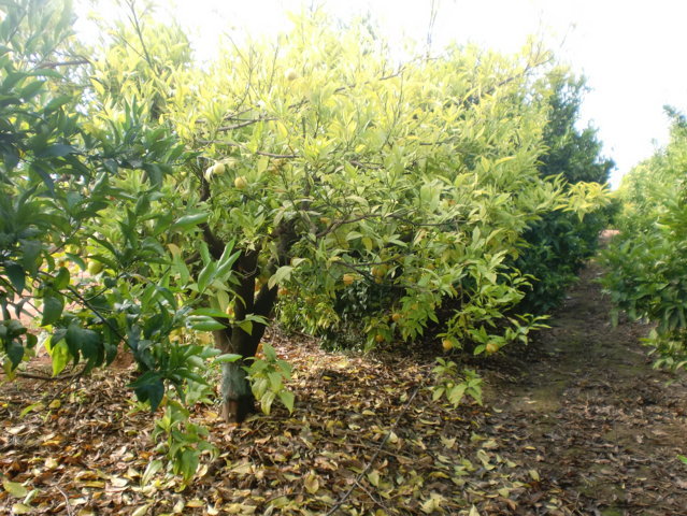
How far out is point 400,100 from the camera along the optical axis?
249cm

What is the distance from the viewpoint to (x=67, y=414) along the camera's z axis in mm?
3582

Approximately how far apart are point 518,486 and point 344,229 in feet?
6.97

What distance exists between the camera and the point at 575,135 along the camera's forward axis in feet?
28.0

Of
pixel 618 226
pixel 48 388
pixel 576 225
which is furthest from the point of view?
pixel 618 226

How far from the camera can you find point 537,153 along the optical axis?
343 centimetres

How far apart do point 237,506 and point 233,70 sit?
237cm

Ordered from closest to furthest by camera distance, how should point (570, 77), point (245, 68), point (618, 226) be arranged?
point (245, 68) → point (570, 77) → point (618, 226)

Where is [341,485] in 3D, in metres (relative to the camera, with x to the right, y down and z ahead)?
(-0.01, 1.36, 3.00)

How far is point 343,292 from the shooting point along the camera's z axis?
19.4ft

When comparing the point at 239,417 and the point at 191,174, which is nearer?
the point at 191,174

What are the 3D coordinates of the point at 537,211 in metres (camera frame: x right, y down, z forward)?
(1.17, -0.28, 3.04)

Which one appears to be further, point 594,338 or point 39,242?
point 594,338

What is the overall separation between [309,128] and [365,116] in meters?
0.38

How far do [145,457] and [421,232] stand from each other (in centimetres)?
214

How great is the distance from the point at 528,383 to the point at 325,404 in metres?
2.68

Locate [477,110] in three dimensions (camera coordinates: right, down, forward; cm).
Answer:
(92, -101, 341)

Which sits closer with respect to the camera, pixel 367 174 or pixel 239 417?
pixel 367 174

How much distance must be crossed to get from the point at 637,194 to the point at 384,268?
38.2 ft

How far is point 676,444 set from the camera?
400 cm

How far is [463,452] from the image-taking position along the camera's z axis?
12.2 ft

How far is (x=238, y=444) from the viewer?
3217 millimetres

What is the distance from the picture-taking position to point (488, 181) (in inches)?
127
